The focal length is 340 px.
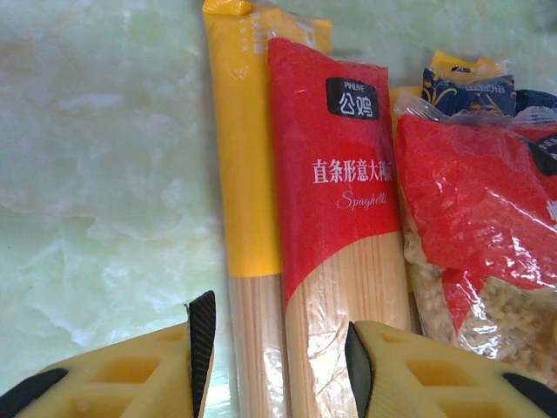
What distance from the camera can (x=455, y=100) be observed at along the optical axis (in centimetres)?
22.4

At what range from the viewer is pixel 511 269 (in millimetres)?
168

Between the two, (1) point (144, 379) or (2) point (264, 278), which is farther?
(2) point (264, 278)

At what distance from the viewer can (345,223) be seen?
17.6 cm

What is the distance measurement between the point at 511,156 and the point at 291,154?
0.113 m

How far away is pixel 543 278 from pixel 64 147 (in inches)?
9.67

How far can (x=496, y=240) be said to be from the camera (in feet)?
0.552

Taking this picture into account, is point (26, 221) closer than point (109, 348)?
No

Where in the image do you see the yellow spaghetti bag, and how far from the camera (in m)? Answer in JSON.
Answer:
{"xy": [247, 174], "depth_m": 0.182}

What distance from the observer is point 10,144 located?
0.161 m

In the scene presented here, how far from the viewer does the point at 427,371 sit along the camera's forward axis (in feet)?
0.229

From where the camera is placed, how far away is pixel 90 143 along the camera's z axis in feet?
0.575

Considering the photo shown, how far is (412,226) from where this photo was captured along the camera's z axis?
7.26 inches

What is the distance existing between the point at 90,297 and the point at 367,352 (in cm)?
14.9

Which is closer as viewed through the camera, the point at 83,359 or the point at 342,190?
the point at 83,359

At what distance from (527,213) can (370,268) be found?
0.264 ft

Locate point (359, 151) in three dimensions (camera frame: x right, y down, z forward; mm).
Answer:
(44, -30, 183)

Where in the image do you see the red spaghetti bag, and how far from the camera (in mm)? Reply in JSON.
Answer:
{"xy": [339, 192], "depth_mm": 175}

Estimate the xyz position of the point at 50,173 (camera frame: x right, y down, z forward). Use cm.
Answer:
(-11.3, -1.7, 16.7)
